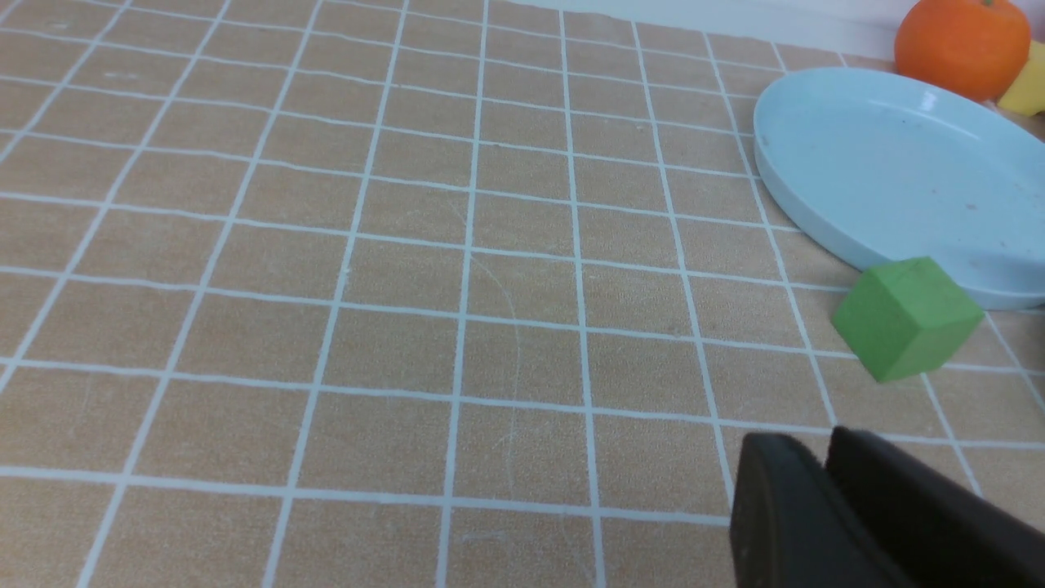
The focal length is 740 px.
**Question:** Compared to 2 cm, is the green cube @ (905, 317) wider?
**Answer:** Yes

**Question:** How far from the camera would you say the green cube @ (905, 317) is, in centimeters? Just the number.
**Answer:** 27.9

